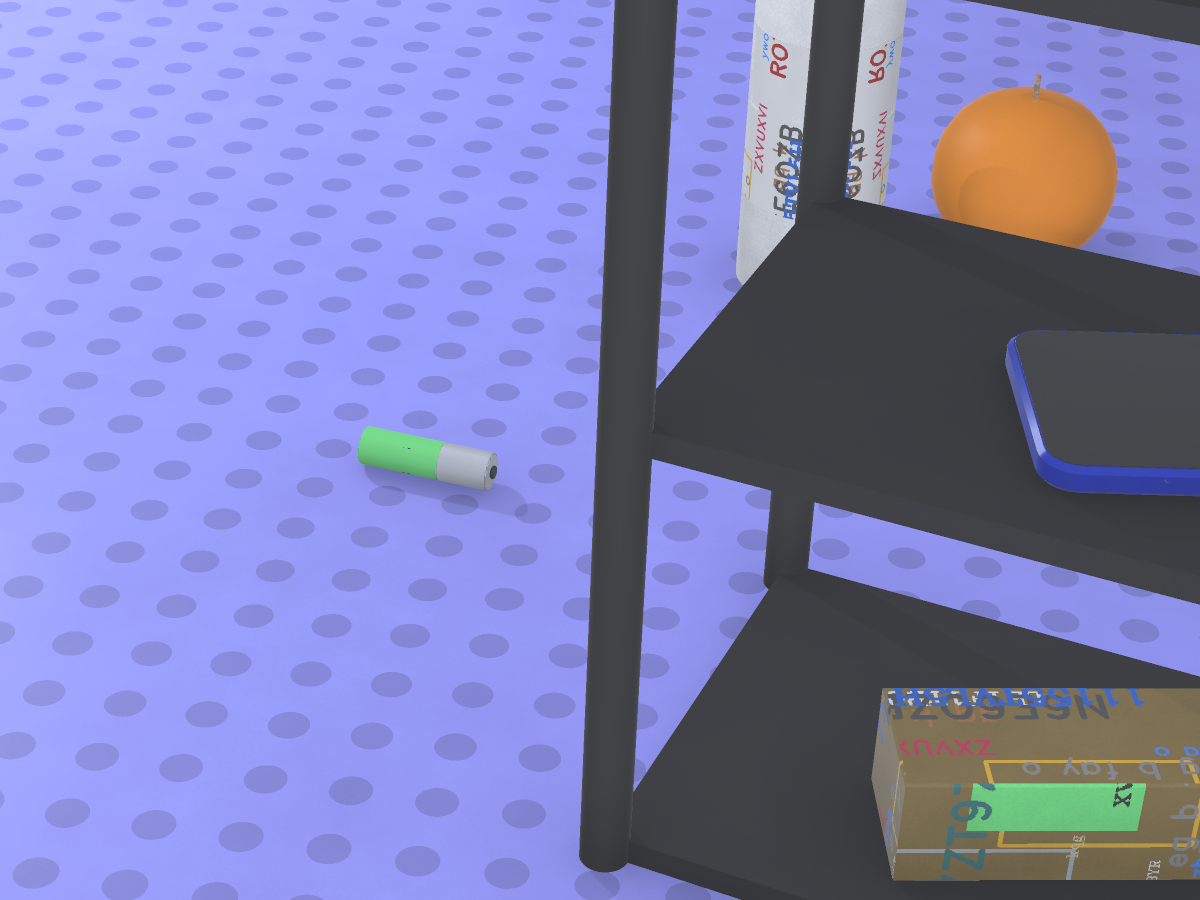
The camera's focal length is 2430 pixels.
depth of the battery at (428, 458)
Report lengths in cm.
88.2cm.
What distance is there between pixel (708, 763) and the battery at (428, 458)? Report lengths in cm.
19.0cm.
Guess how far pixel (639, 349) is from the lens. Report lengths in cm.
62.1cm.
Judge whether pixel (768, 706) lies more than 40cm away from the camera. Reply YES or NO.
YES.
